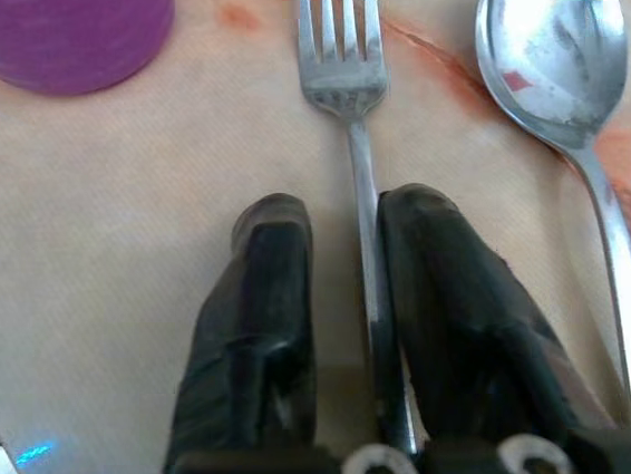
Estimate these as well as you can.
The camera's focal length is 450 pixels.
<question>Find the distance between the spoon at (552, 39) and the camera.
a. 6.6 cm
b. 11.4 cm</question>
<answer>b.</answer>
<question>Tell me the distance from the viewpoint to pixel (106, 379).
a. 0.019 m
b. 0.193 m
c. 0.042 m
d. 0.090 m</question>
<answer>d.</answer>
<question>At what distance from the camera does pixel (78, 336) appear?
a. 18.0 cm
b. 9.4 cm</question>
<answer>b.</answer>
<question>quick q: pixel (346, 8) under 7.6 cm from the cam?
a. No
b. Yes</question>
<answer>a.</answer>
